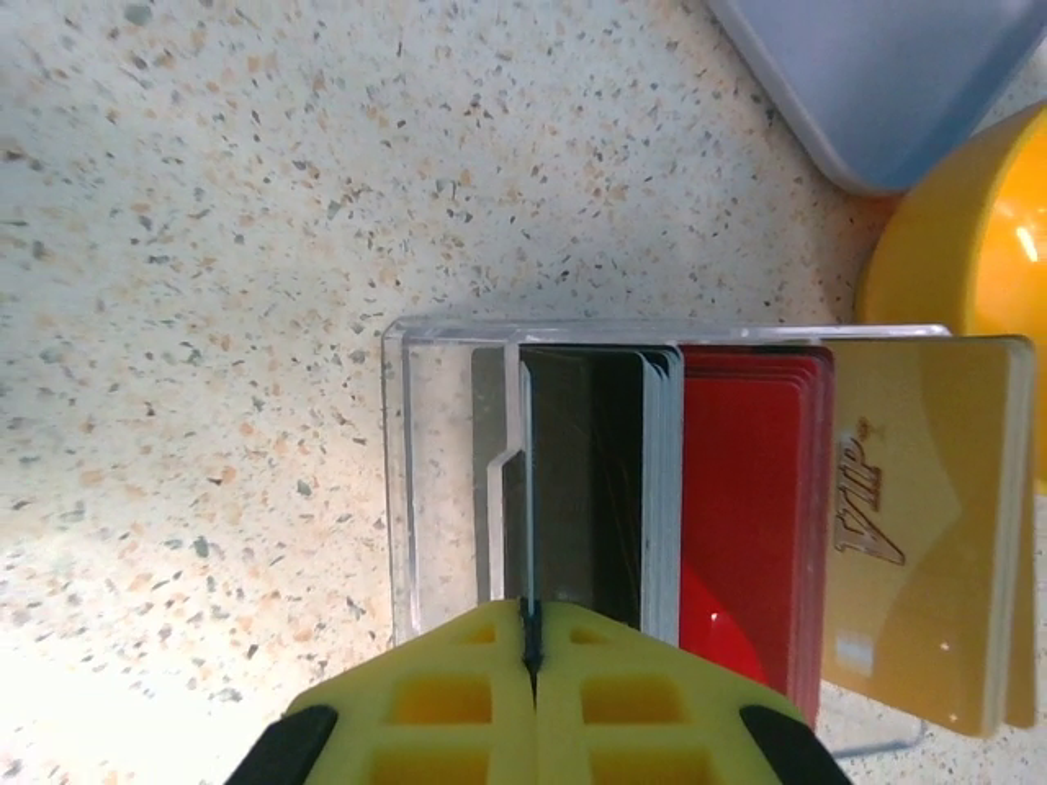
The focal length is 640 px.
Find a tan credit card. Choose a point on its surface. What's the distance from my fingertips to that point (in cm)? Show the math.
Where the fingertips would meet: pixel (535, 636), depth ~ 9.3 cm
Tan credit card: pixel (933, 409), depth ~ 13.7 cm
Forward = object depth - fingertip depth = 13.7 - 9.3 = 4.4 cm
Right of the fingertips ~ 8.7 cm
Down from the fingertips ~ -3.2 cm
Total distance = sqrt(forward**2 + right**2 + down**2) = sqrt(4.4**2 + 8.7**2 + (-3.2)**2) = 10.3 cm
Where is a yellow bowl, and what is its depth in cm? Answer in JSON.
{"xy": [957, 262], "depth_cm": 15.4}
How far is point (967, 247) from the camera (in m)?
0.152
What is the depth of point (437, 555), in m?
0.172
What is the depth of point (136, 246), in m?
0.139
